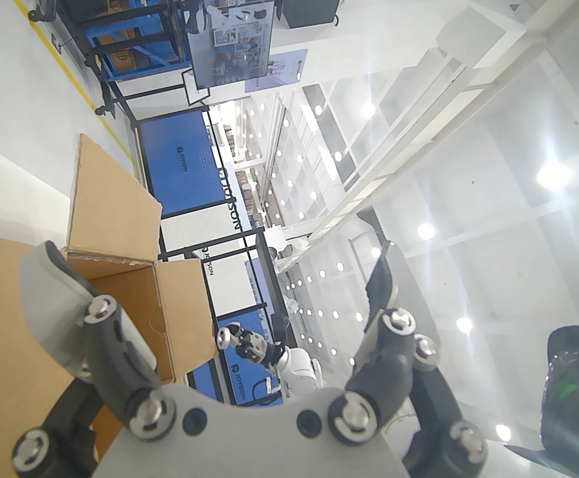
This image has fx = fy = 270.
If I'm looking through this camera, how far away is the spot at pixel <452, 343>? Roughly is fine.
Its depth is about 497 centimeters.
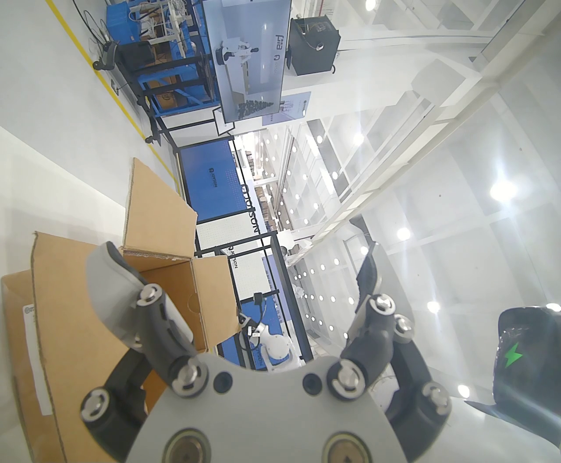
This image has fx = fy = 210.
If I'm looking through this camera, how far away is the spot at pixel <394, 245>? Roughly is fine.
Its depth is about 514 centimeters.
